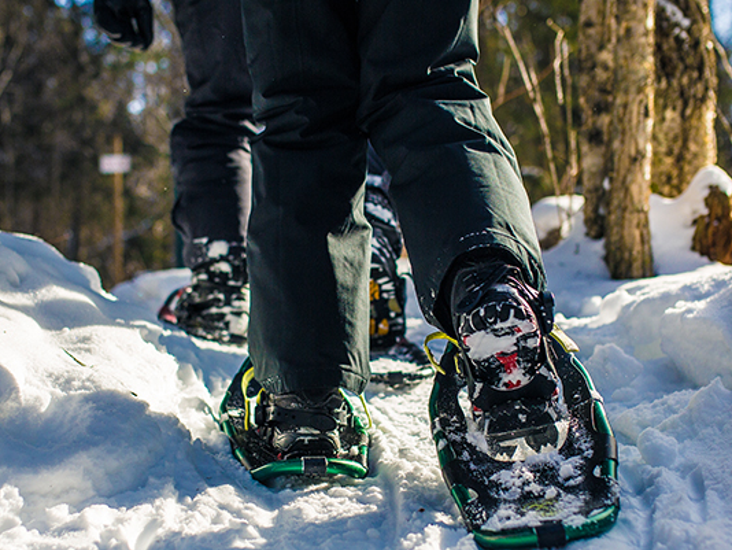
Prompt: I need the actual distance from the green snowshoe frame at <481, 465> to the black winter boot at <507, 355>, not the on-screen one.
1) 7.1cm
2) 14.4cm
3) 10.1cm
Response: 2

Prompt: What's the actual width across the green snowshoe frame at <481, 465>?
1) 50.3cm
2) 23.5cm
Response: 2

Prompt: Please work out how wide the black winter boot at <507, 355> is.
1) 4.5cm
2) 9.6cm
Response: 2

